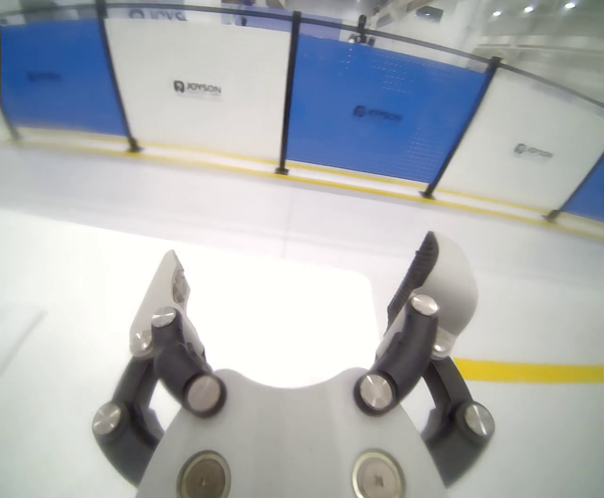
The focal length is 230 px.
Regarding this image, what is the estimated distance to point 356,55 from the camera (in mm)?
1575

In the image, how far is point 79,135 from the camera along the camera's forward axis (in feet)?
6.805

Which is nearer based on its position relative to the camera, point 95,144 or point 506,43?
point 506,43

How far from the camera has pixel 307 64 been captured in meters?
1.630

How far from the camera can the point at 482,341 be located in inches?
43.80

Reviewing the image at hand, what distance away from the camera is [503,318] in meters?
1.219

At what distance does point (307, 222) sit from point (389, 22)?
155.0 centimetres

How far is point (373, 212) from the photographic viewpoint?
1814 mm

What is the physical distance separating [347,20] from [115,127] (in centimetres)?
217.0

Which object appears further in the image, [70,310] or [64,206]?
[64,206]

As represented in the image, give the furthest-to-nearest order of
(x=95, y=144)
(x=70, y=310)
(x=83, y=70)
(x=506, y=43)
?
(x=95, y=144) > (x=83, y=70) > (x=506, y=43) > (x=70, y=310)

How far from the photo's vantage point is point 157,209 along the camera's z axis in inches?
61.18

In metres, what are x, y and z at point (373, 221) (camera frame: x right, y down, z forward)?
(0.578, -0.134, 1.722)

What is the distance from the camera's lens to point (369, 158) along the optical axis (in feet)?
6.667

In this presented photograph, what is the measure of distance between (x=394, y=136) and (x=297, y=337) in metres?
2.019

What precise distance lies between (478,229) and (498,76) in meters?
1.175

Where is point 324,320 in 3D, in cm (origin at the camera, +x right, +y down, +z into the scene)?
(4.8, 14.5, 40.3)

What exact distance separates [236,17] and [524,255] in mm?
2757

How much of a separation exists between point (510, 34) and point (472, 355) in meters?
2.195

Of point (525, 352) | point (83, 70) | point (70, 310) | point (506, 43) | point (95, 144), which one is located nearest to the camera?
point (70, 310)

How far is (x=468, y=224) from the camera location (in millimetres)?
1855

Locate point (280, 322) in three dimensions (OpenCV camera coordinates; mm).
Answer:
(-31, 144, 391)
